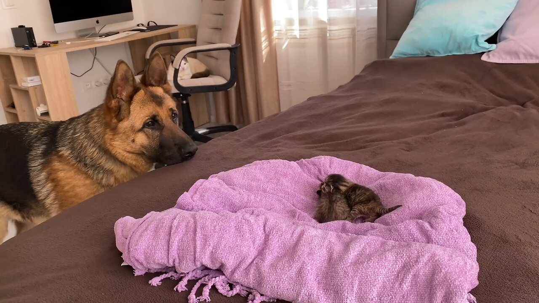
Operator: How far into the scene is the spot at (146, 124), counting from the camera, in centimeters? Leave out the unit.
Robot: 186
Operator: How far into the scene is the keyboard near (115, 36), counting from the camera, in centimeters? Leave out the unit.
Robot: 303
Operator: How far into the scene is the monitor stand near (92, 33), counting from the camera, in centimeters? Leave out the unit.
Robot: 324
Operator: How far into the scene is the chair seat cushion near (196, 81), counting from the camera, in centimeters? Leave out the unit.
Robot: 291
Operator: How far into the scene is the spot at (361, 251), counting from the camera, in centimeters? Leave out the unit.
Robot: 132
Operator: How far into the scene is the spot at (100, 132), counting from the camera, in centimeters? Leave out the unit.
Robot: 185
